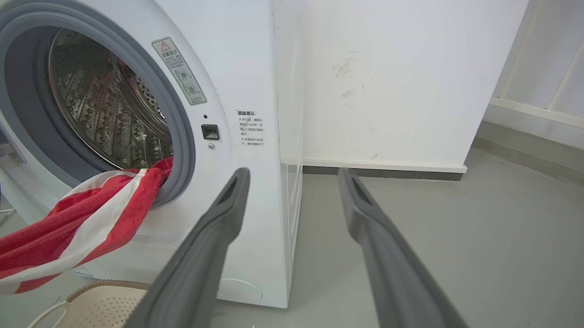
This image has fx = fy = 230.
pixel 75,99 depth estimate (inches) = 19
line length pixel 122,31 to pixel 259,224 (inches) = 13
depth reading for pixel 122,31 (inches) = 10
